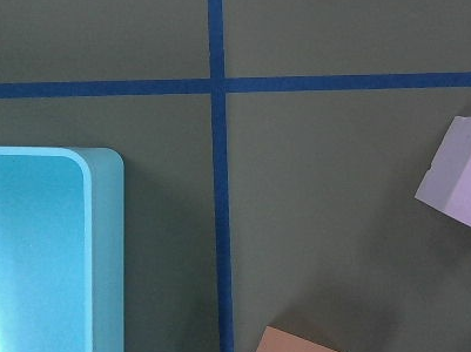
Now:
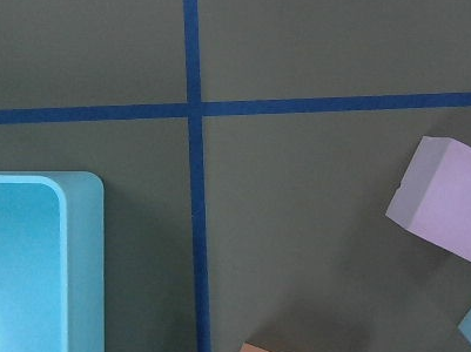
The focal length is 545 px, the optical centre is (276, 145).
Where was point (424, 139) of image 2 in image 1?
[457, 119]
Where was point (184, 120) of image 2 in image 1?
[208, 96]
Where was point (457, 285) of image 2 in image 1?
out of view
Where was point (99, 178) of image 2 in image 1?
[119, 155]
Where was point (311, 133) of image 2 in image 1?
[339, 110]
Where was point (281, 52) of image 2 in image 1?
[309, 25]
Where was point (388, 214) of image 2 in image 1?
[417, 196]
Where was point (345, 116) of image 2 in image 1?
[375, 93]
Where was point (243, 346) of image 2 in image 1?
[267, 329]
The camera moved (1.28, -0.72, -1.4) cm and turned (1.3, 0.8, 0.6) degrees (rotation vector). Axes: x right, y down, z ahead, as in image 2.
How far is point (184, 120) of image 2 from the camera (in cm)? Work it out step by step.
Match in image 1: (208, 96)
Lens distortion: small
Without the rotation = (208, 96) rotated by (-1.3, -0.8, -0.6) degrees = (200, 109)
Parallax in x = 200 - 184 = 16 px
Pixels from centre = 200 - 276 = -76 px
Depth = (focal length × move right - pixels from centre × move ahead) / parallax = (545 × 1.28 - (-76) × (-1.4)) / 16 = (697.6 - 106.4) / 16 = 591.2 / 16 = 37.0 cm
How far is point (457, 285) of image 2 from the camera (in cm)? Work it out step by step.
Match in image 1: out of view, so can't triangulate
Depth ≈ 39.5 cm
